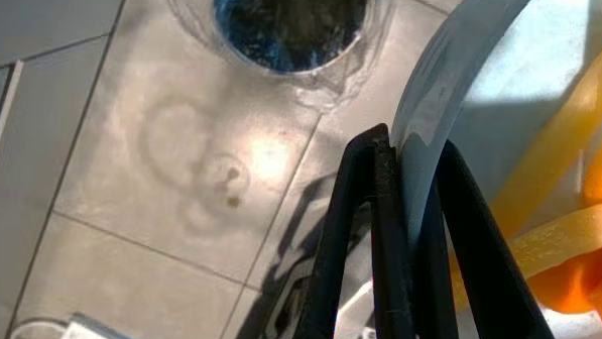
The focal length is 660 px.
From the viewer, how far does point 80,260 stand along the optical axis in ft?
4.01

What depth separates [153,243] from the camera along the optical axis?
1.21 meters

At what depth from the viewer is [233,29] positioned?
0.81 meters

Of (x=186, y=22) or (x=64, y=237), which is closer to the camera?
(x=186, y=22)

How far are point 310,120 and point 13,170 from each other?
0.49 meters

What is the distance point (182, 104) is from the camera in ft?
3.71

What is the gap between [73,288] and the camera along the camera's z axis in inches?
48.76

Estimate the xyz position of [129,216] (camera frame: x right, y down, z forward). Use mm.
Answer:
(-306, 83, 1193)

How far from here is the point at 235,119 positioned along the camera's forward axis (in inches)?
44.75

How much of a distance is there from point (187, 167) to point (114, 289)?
0.28 meters

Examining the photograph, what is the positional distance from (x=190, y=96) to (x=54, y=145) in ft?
0.83

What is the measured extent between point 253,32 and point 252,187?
1.315 ft

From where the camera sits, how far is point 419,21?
3.557 ft

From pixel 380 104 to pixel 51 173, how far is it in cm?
53.4

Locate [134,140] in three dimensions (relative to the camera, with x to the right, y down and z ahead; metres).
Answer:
(-0.285, -0.050, 1.149)

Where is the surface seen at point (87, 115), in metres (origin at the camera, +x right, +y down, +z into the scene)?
(-0.359, -0.091, 1.130)

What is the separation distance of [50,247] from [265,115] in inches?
18.19

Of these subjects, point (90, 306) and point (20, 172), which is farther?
point (90, 306)

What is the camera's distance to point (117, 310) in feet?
4.11

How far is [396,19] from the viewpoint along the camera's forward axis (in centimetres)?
108.0
